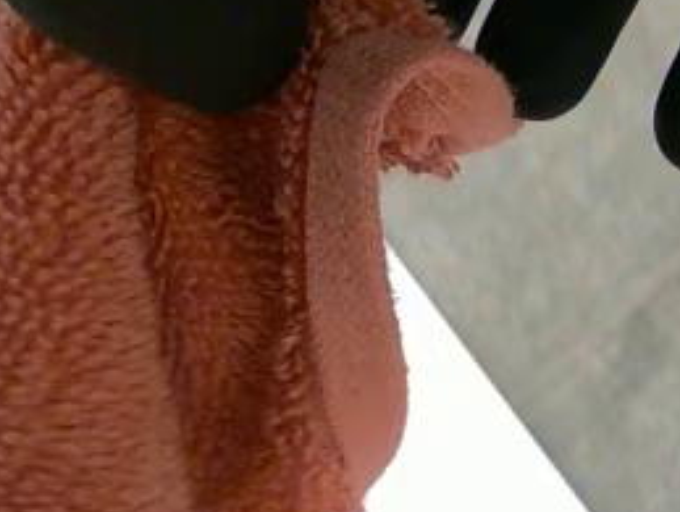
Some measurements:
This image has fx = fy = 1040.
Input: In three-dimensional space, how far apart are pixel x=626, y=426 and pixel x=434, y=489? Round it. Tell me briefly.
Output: Approximately 19 centimetres.
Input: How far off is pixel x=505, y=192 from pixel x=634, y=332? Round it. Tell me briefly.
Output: Close to 14 centimetres.
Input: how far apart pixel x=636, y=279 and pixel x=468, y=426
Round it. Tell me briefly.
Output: Close to 16 centimetres.
